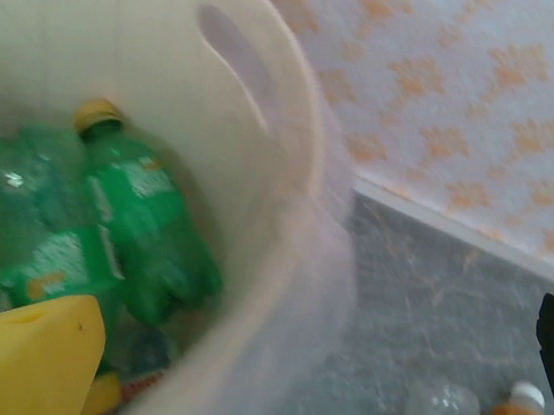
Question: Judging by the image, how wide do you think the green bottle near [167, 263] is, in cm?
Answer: 5.1 cm

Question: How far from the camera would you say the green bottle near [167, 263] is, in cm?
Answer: 26.4 cm

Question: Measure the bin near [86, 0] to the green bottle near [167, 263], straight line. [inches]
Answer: 6.5 in

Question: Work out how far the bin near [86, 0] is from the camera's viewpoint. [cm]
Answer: 26.7 cm

